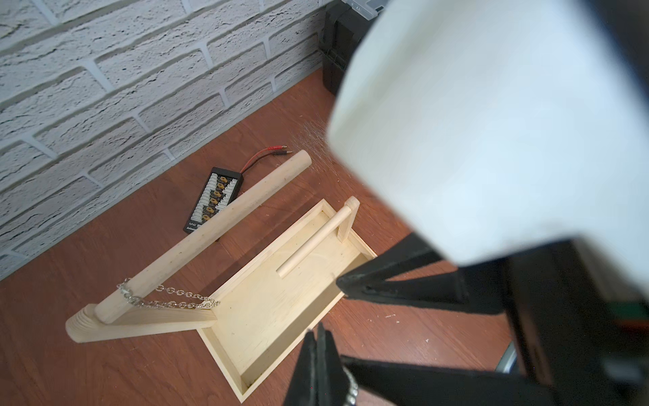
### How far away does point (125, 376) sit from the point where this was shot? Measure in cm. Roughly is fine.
37

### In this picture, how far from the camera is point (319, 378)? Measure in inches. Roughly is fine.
3

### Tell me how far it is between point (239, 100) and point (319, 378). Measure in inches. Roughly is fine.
24

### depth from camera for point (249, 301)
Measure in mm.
415

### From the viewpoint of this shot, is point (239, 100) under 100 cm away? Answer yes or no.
Yes

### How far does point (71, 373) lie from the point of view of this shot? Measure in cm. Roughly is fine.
37

